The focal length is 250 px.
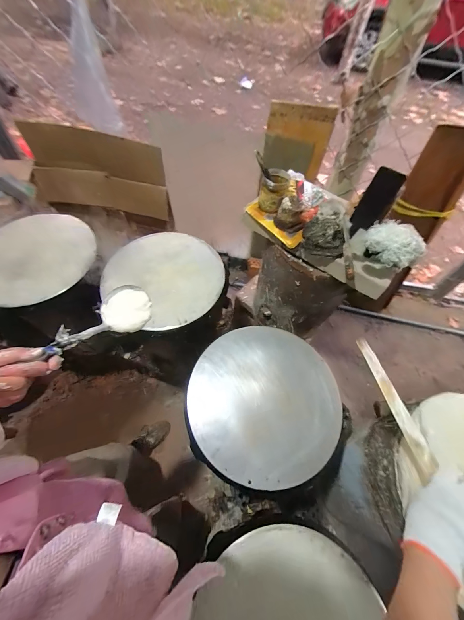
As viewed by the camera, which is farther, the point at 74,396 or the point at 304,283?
the point at 74,396

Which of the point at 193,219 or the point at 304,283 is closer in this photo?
the point at 304,283

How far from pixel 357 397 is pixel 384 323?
1.788 feet

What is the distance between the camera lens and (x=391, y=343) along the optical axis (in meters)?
1.589

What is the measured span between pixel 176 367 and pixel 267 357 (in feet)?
1.594

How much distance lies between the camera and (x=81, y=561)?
0.205m

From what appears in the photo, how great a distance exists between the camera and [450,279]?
1.671 m

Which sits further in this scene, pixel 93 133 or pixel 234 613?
pixel 93 133

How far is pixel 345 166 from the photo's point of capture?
1303 millimetres

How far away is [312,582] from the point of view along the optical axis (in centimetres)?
47.8

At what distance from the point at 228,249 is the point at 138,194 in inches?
27.11

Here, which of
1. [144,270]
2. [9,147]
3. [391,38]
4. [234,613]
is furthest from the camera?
[9,147]

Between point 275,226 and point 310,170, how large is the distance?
799 millimetres

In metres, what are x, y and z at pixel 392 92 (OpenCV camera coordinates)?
(0.672, -0.909, 1.035)

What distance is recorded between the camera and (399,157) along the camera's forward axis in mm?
1196

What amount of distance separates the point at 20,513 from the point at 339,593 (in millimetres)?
560

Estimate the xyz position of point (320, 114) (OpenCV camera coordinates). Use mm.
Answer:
(398, -874, 1108)

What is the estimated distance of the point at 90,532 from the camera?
233 mm

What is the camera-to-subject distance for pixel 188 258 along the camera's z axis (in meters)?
0.838

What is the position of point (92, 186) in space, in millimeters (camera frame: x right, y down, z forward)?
(-837, -742, 1488)

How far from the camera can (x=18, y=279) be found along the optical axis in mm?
776

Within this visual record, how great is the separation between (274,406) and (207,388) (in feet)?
0.585

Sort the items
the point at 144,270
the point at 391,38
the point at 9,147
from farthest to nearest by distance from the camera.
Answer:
the point at 9,147 → the point at 391,38 → the point at 144,270
